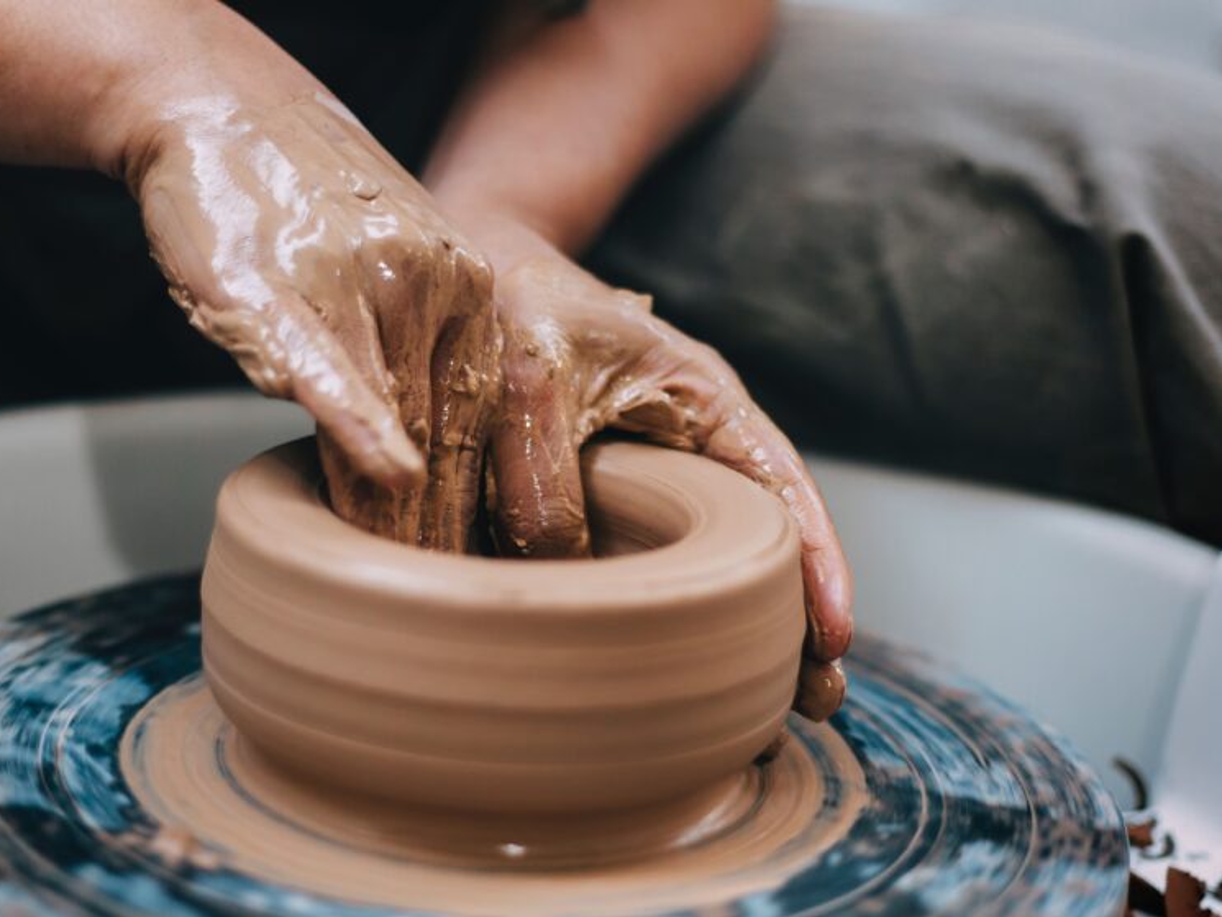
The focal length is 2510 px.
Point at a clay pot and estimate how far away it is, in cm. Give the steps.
Position in the image: (509, 642)
Endpoints: (202, 642), (802, 637)
Size in pixels = √((802 - 202)² + (642 - 637)²) = 600 px
Physical size ≈ 15.5 cm
Distance from the camera = focal length · physical size / size in pixels = 2510 · 15.5 / 600 = 64.8 cm
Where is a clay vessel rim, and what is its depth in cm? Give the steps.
Position in the image: (524, 576)
Endpoints: (215, 520), (794, 542)
Size in pixels = √((794 - 215)² + (542 - 520)²) = 579 px
Physical size ≈ 15.0 cm
Distance from the camera = focal length · physical size / size in pixels = 2510 · 15.0 / 579 = 65.0 cm
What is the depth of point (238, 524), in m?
0.661
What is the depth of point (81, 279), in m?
0.933
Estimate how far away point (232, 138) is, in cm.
71.0
